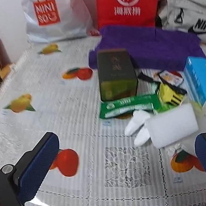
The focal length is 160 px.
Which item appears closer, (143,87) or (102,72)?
(102,72)

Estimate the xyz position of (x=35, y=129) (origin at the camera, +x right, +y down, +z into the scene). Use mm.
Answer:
(-145, 56, 324)

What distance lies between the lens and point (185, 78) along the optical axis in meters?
0.408

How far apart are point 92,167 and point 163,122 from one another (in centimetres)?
14.2

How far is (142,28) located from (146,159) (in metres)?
0.463

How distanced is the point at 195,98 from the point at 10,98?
18.35 inches

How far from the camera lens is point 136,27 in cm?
54.1

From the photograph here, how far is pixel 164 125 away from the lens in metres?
0.247

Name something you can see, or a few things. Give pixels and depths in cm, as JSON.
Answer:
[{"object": "green wipes pack", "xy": [129, 107], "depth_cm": 32.5}, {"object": "white sponge block", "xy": [171, 126], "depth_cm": 24.4}, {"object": "fruit-print tablecloth", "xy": [44, 110], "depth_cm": 35.7}, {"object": "dark tin", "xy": [117, 74], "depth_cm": 33.2}, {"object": "white plastic bag", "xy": [52, 0], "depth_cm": 42.0}, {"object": "purple cloth", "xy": [148, 47], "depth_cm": 50.5}]

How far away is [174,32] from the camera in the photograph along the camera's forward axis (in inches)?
20.67

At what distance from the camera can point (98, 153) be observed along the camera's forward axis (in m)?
0.287

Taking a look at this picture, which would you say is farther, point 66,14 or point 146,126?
point 66,14

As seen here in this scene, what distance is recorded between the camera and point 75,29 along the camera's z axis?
0.530 m

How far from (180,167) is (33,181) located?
25.7cm

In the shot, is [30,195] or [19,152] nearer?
[30,195]

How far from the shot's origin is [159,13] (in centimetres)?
54.8

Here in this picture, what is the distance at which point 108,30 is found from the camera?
54.0cm

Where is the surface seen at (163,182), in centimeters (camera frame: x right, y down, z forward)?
(9.6, 13.6, 24.0)
